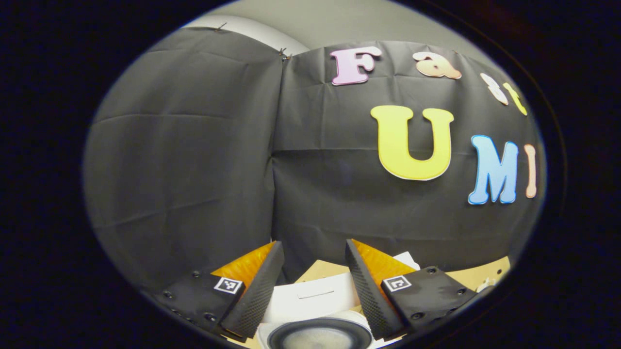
point (259, 93) observed depth: 26.8 inches
point (271, 66) depth estimate: 27.7 inches
lens-to-point (361, 171) distance: 23.8 inches
point (375, 96) camera range: 21.7 inches
nearest pick (point (278, 152), point (194, 257)): point (194, 257)
range to point (268, 74): 27.4 inches
